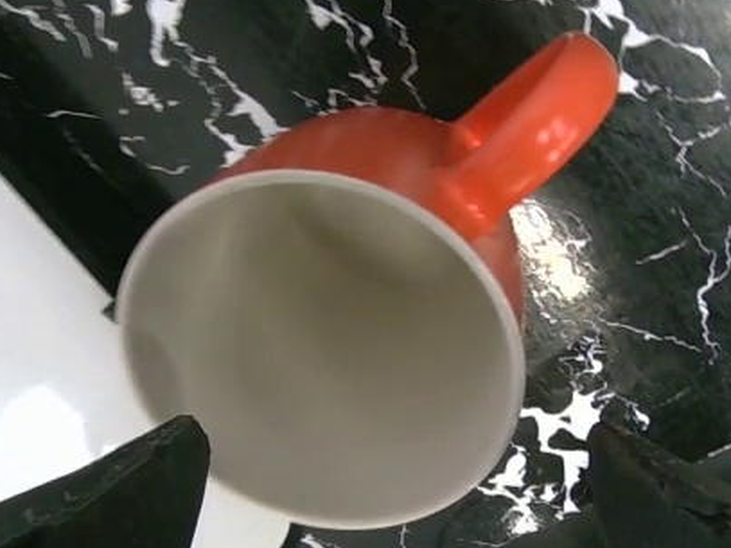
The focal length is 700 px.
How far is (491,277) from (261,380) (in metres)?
0.072

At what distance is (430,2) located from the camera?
20.3 centimetres

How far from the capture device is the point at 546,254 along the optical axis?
0.738ft

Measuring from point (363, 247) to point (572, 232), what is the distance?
67 mm

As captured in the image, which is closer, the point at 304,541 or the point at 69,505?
the point at 69,505

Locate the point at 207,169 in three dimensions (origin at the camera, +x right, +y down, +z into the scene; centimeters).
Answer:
(-5.1, -3.4, 23.7)

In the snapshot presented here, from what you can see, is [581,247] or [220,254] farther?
[581,247]

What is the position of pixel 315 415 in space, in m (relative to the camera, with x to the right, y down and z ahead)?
(-0.012, 0.034, 0.166)

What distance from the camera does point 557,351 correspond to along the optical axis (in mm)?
238

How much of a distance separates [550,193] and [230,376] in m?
0.115

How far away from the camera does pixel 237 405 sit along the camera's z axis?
15.9 centimetres

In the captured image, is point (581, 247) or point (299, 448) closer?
point (299, 448)

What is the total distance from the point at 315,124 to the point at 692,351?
0.495 ft

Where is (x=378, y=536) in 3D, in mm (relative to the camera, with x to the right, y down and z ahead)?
(5, 112, 291)

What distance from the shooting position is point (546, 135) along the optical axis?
12.2cm

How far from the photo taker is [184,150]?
236 mm

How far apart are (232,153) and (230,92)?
0.019 metres

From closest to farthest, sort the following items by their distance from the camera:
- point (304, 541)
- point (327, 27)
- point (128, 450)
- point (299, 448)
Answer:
point (128, 450) < point (299, 448) < point (327, 27) < point (304, 541)

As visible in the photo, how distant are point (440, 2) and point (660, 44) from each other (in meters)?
0.062

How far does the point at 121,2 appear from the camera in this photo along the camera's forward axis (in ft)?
0.725

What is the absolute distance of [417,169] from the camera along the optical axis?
5.20 inches

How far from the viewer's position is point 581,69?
0.125 meters

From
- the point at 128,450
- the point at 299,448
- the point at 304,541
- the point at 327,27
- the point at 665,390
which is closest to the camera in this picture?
the point at 128,450
